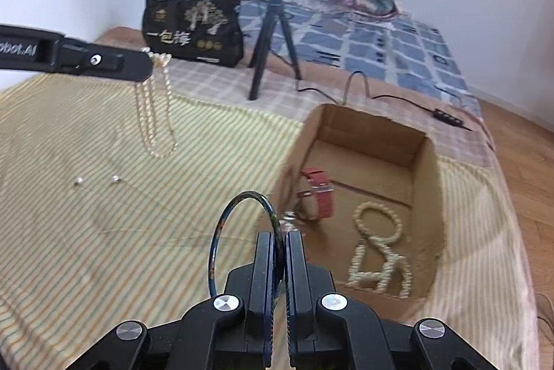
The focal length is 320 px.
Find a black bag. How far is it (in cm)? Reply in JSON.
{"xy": [187, 25], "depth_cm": 60.9}
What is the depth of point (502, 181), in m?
0.47
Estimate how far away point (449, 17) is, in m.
1.39
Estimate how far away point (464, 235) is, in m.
0.35
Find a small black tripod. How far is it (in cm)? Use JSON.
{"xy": [275, 12], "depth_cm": 51.9}
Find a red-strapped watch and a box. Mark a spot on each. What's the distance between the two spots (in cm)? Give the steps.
Red-strapped watch: pixel (309, 211), depth ≈ 34.3 cm
Box: pixel (371, 157), depth ≈ 44.5 cm
Difference in the image plane ≈ 11.8 cm
Depth difference = 44.5 - 34.3 = 10.2 cm
Distance = sqrt(difference in the image plane^2 + depth difference^2) = sqrt(11.8^2 + 10.2^2) = 15.6 cm
